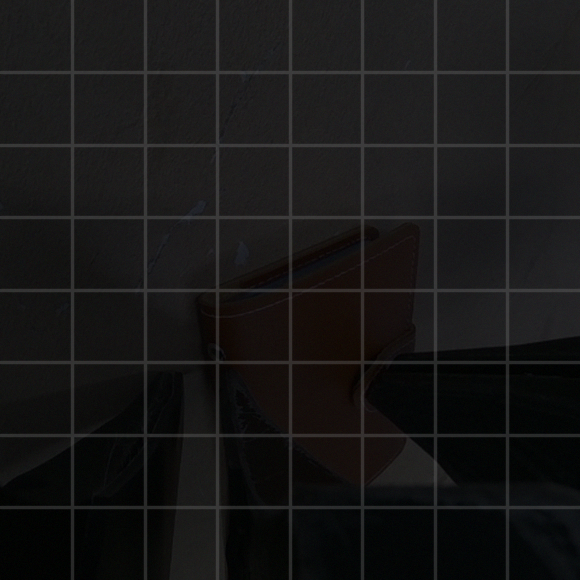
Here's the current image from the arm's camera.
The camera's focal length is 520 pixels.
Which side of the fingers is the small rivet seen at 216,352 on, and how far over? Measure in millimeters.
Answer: 5 right
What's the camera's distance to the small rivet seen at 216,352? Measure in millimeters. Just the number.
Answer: 150
